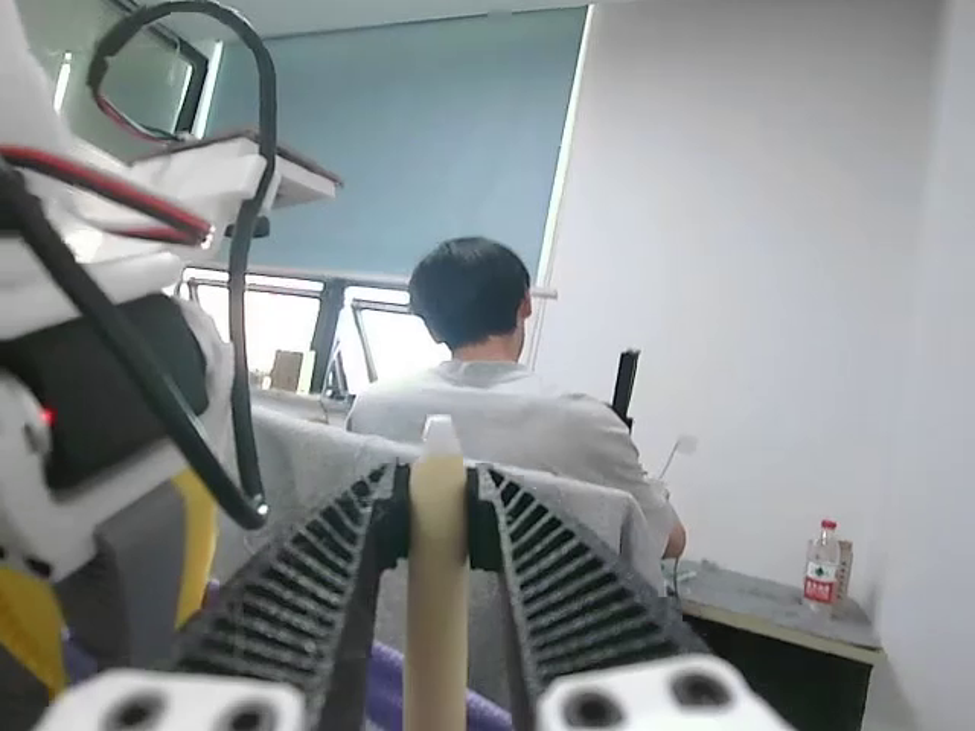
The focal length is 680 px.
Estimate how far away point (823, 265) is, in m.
2.182
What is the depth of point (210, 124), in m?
3.408
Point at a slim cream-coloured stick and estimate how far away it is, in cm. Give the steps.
Location: (434, 684)
Endpoints: (409, 573), (466, 573)
Apparent size = 466 − 409 = 57 px
Real size ≈ 1.1 cm
Distance from the camera = focal length × real size / apparent size = 680 × 1.1 / 57 = 13.1 cm
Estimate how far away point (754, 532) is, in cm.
213.0
